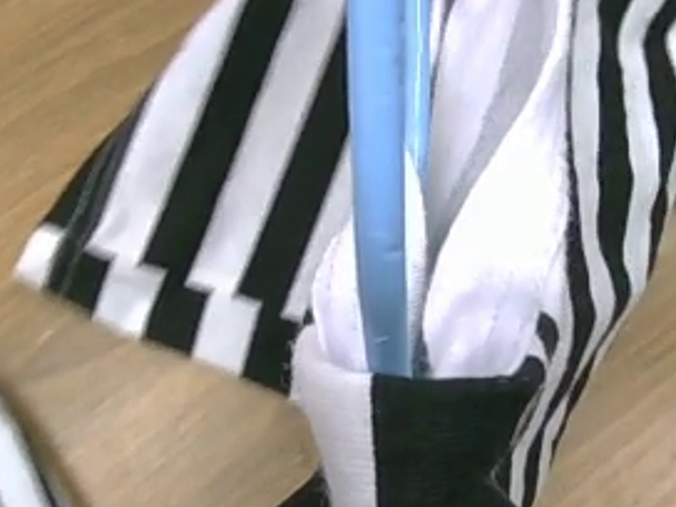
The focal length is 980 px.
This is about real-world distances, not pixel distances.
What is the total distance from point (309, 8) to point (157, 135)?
0.257 feet

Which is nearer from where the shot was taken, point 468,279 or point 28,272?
point 468,279

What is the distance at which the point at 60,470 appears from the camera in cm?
36.0

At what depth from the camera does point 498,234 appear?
0.098 metres

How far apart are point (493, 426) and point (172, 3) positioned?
1.103 feet

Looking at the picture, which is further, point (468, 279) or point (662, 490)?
point (662, 490)

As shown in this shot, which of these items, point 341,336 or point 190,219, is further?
point 190,219

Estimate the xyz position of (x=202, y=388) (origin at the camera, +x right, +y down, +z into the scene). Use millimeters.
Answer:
(-49, 50, 366)

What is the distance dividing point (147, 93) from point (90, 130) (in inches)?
1.05

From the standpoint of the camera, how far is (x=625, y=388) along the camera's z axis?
1.211 feet

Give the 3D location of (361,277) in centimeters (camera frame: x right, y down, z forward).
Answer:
(0.2, 0.2, 9.4)

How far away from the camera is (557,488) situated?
361 mm

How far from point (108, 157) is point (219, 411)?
0.337 ft

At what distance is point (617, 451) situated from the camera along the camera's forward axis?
0.364 meters

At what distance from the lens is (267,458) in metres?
0.361

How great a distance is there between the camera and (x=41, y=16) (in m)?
0.392

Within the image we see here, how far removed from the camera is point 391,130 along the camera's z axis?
3.61 inches

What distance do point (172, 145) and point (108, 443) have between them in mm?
112

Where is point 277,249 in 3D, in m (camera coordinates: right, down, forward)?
(-0.022, -0.001, 0.374)

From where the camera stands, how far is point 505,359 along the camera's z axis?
9.7 cm

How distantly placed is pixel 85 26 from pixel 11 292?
106 millimetres
